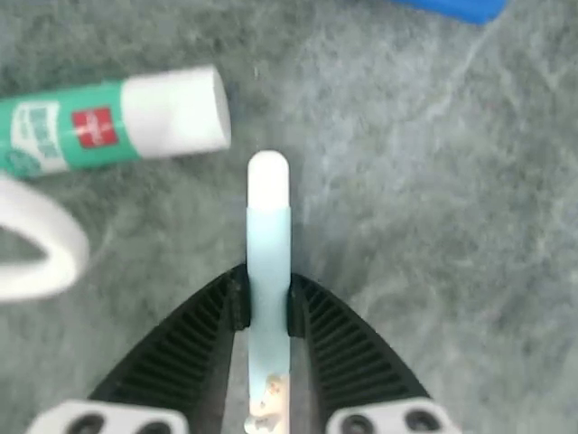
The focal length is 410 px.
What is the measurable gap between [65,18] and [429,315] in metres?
0.135

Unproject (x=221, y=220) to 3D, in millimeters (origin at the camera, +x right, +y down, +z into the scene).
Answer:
(-23, 1, 122)

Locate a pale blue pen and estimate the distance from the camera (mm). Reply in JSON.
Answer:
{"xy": [268, 226], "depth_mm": 116}

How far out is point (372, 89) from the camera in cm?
11.2

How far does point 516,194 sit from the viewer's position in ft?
0.391

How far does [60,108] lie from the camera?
0.098 metres

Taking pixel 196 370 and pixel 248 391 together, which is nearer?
pixel 196 370

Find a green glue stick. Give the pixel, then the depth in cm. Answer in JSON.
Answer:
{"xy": [118, 122], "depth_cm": 9.8}

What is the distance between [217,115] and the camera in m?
0.100

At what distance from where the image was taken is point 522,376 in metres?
0.135

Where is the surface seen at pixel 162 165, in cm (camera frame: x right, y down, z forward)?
(-3.9, -1.5, 11.8)

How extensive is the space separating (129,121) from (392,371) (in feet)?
0.276

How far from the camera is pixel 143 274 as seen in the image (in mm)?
127

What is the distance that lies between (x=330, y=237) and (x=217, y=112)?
0.161 feet

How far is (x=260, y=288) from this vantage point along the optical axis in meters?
0.116

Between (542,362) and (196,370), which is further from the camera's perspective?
(542,362)

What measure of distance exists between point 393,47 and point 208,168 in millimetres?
61

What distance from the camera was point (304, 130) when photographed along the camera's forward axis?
115mm
